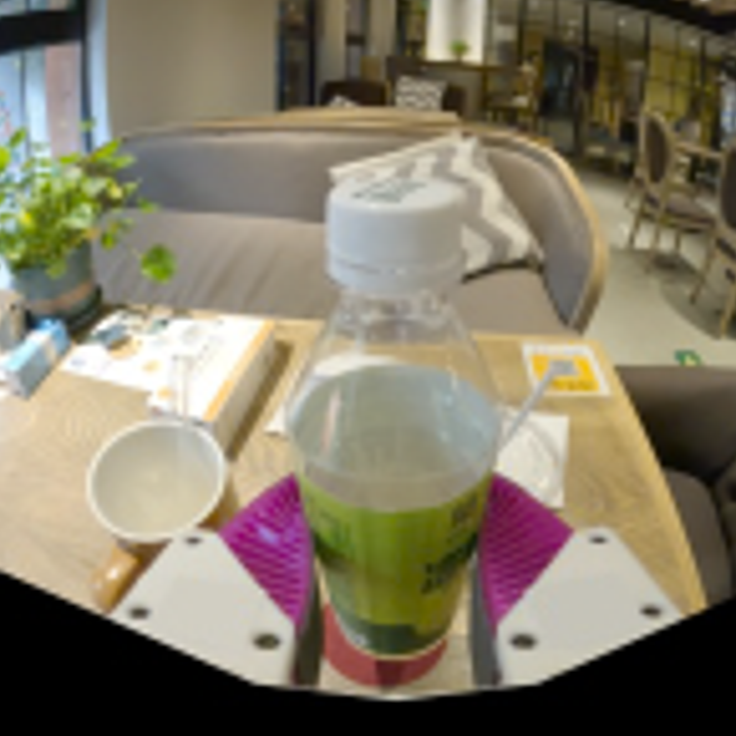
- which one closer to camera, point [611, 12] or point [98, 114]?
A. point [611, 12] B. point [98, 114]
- B.
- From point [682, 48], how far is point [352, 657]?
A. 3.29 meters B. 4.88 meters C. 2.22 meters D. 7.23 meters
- D.
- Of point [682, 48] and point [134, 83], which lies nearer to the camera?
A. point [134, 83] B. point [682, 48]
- A.
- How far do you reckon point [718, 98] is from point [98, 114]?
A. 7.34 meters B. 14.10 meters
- A.
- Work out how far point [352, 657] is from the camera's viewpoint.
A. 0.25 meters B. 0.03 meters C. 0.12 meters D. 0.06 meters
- A.
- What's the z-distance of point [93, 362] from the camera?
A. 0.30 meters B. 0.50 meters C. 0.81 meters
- B.
